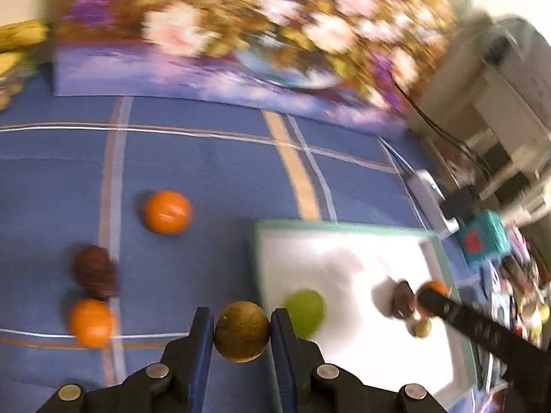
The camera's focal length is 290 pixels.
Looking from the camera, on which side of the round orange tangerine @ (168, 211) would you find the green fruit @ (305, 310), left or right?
Right.

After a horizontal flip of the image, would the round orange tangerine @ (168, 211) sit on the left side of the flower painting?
No.

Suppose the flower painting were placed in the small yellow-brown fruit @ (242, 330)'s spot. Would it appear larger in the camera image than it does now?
Yes.

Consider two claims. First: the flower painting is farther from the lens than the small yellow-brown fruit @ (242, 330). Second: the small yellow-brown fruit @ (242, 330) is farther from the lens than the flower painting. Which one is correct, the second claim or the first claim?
The first claim.

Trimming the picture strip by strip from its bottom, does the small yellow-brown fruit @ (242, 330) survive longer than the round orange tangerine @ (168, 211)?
No.

